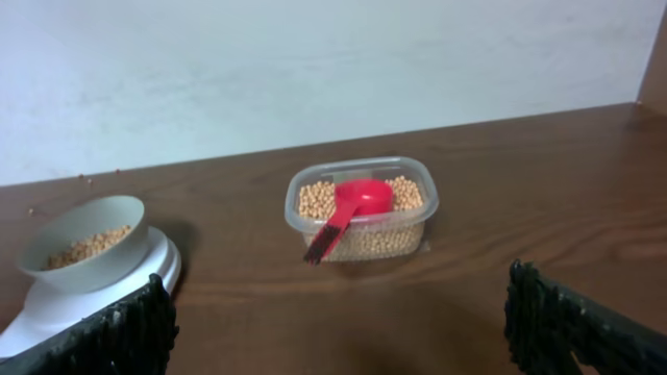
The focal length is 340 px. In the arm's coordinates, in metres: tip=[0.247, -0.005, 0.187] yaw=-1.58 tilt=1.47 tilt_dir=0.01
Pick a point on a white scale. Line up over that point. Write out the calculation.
White scale: pixel (54, 310)
Spot straight below the gripper: below the image
Offset right in the image ≈ -0.288 m
Offset up in the image ≈ 0.150 m
Image right, in the arm's axes = (cos(yaw), sin(yaw)) = (cos(-1.58), sin(-1.58)) = (-0.009, -1.000)
Image up, in the arm's axes = (-sin(yaw), cos(yaw)) = (1.000, -0.009)
Move = offset right · image right + offset up · image up = -0.288 · (-0.009, -1.000) + 0.150 · (1.000, -0.009) = (0.153, 0.287) m
Goal = tip + move = (0.247, -0.005) + (0.153, 0.287) = (0.400, 0.282) m
Distance to move = √(0.153² + 0.287²) = 0.325 m
Already lined up (within 0.02 m)? 0.325 ≥ 0.02, so no
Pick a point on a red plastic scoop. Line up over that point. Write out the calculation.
Red plastic scoop: pixel (367, 189)
Spot straight below the gripper: below the image
Offset right in the image ≈ 0.024 m
Offset up in the image ≈ 0.269 m
Image right, in the arm's axes = (cos(yaw), sin(yaw)) = (cos(-1.58), sin(-1.58)) = (-0.009, -1.000)
Image up, in the arm's axes = (-sin(yaw), cos(yaw)) = (1.000, -0.009)
Move = offset right · image right + offset up · image up = 0.024 · (-0.009, -1.000) + 0.269 · (1.000, -0.009) = (0.269, -0.026) m
Goal = tip + move = (0.247, -0.005) + (0.269, -0.026) = (0.516, -0.031) m
Distance to move = √(0.269² + (-0.026)²) = 0.270 m
Already lined up (within 0.02 m)? 0.270 ≥ 0.02, so no
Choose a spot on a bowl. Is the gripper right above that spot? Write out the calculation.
Bowl: pixel (109, 213)
Spot straight below the gripper: below the image
Offset right in the image ≈ -0.281 m
Offset up in the image ≈ 0.259 m
Image right, in the arm's axes = (cos(yaw), sin(yaw)) = (cos(-1.58), sin(-1.58)) = (-0.009, -1.000)
Image up, in the arm's axes = (-sin(yaw), cos(yaw)) = (1.000, -0.009)
Move = offset right · image right + offset up · image up = -0.281 · (-0.009, -1.000) + 0.259 · (1.000, -0.009) = (0.262, 0.279) m
Goal = tip + move = (0.247, -0.005) + (0.262, 0.279) = (0.509, 0.274) m
Distance to move = √(0.262² + 0.279²) = 0.383 m
Lined up (within 0.02 m)? 0.383 ≥ 0.02, so no
